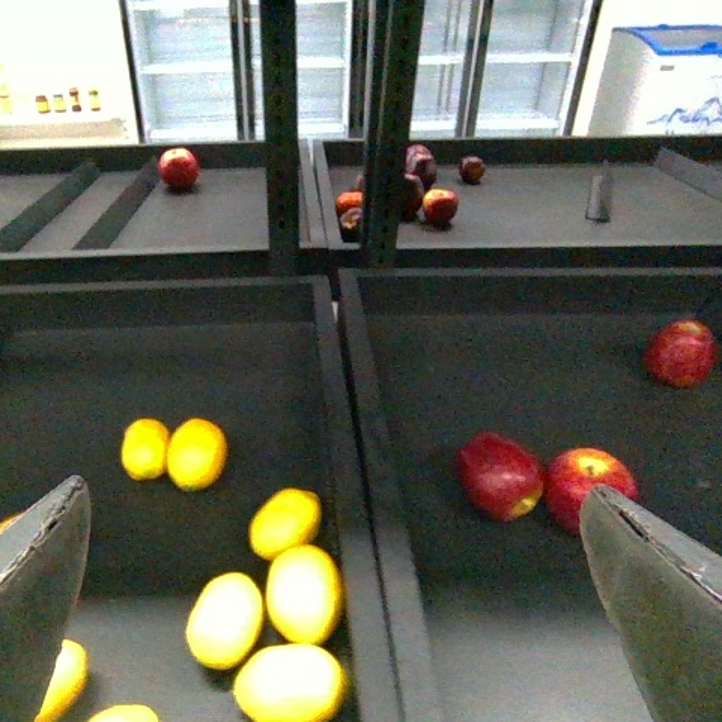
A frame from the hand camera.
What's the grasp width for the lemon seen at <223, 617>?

6.2 centimeters

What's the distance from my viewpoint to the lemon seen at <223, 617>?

48.5 centimeters

